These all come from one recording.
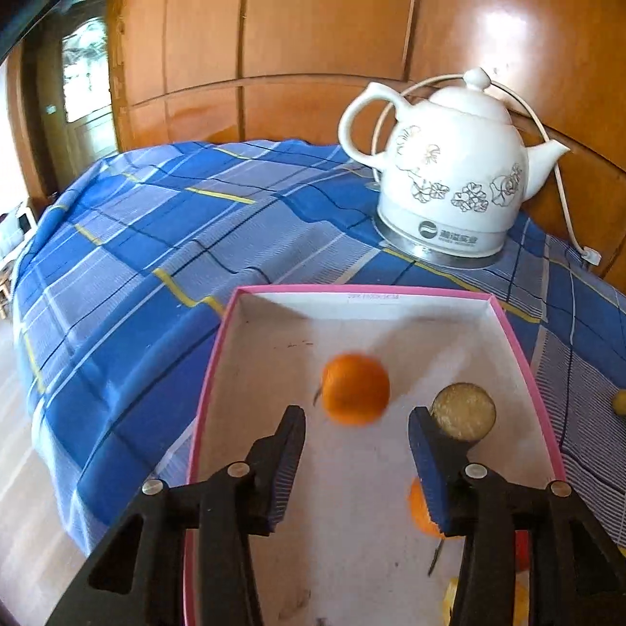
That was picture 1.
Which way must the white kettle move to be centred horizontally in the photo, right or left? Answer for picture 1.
left

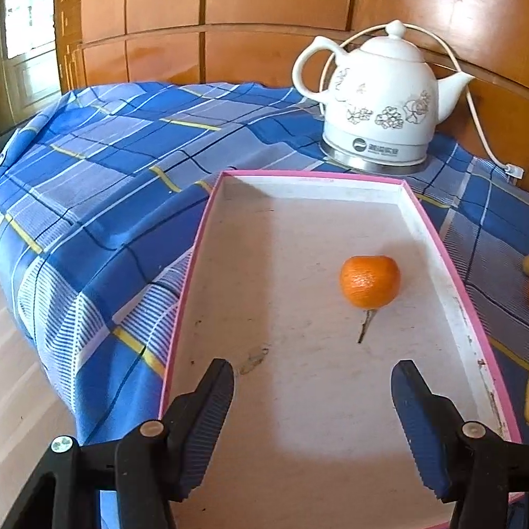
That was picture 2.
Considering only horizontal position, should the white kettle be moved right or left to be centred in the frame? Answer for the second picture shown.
left

